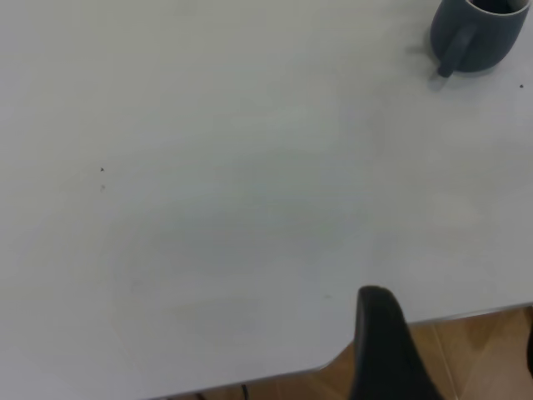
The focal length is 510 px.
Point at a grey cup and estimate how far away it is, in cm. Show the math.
Pixel: (472, 37)
Edge pixels: (430, 38), (515, 38)
Size in pixels = 515 - 430 = 85 px
True size ≈ 9.1 cm
Depth = focal length * true size / size in pixels = 510 * 9.1 / 85 = 54.6 cm
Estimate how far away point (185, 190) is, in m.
0.532
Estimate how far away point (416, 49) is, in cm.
61.5
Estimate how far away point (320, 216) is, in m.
0.523
